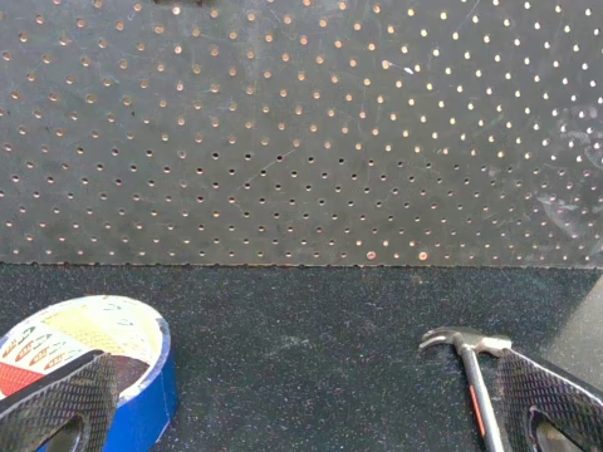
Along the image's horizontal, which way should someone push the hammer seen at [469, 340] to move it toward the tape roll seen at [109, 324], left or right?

Left.

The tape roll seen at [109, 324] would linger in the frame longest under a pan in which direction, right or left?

Left.

